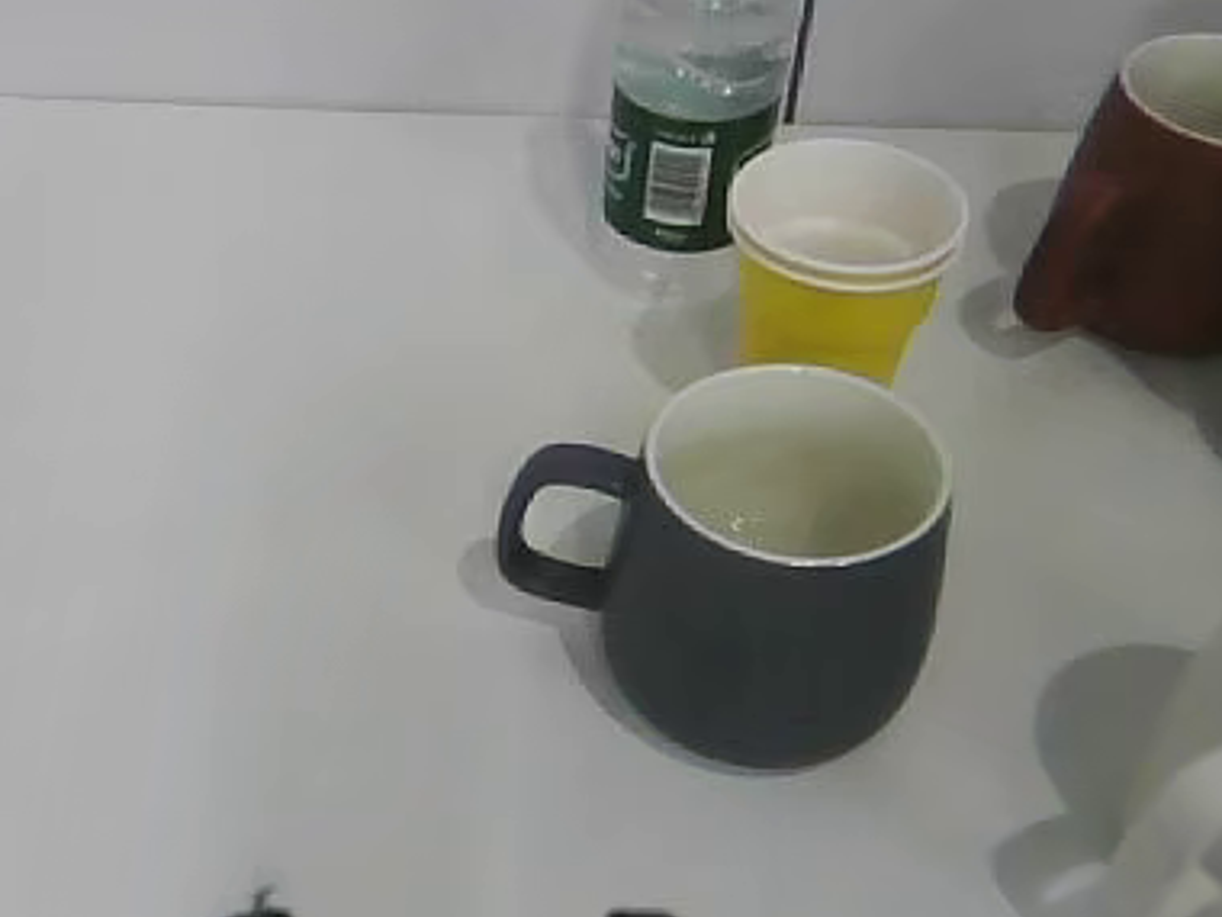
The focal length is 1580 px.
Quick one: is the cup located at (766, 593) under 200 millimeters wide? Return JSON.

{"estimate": true}

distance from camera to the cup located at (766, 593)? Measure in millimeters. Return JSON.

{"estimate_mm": 398}

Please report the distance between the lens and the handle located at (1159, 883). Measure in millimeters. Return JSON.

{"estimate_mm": 374}

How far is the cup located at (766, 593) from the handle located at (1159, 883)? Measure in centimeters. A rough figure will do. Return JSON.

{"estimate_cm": 11}

